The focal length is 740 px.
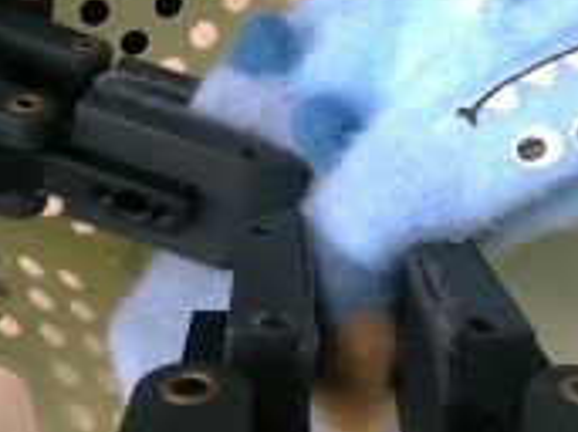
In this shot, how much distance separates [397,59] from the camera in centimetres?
12.3

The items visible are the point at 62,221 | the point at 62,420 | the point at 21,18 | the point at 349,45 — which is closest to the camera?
the point at 349,45

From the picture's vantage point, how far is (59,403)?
196mm

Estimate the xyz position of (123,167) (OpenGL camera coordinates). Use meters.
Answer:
(-0.027, 0.008, -0.121)

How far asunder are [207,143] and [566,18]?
0.057 metres

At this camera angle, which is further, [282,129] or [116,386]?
[116,386]

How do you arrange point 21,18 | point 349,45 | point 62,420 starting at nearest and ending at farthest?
point 349,45 < point 21,18 < point 62,420

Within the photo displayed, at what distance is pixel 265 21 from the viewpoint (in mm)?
125

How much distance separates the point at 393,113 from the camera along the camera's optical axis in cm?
10.0

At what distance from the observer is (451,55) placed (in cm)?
10.4

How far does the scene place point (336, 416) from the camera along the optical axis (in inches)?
3.78

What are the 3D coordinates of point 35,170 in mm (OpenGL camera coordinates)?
(-41, 7, -117)

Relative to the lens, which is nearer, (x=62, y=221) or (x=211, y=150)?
(x=211, y=150)

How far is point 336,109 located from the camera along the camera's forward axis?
12.6 centimetres

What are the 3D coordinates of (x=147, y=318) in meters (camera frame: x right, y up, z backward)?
(-0.028, -0.020, -0.143)

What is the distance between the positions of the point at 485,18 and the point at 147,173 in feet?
0.191

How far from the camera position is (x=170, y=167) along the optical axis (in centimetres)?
12.1

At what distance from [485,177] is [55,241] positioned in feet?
0.608

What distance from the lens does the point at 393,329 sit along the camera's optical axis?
0.093m

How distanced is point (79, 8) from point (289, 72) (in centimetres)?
10.1

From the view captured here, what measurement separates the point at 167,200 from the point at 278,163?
0.063 feet

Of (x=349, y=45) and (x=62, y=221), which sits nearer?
(x=349, y=45)

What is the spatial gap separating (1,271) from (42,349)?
0.029 metres
